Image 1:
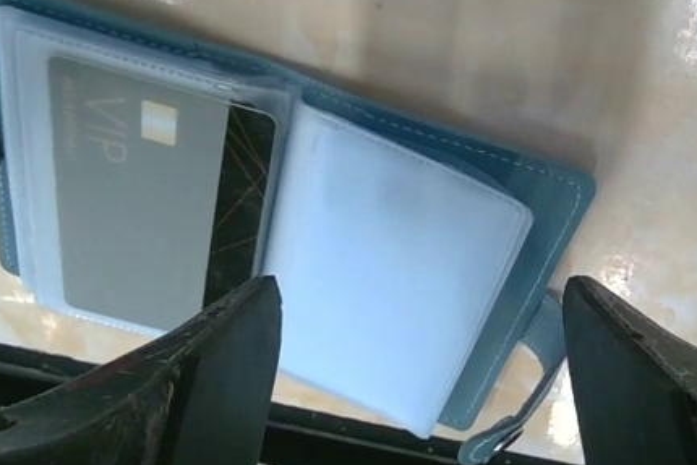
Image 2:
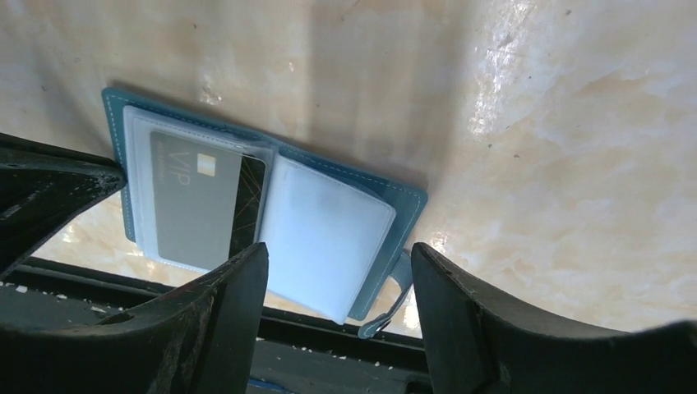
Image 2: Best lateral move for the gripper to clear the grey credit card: right.
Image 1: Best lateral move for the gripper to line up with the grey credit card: left.
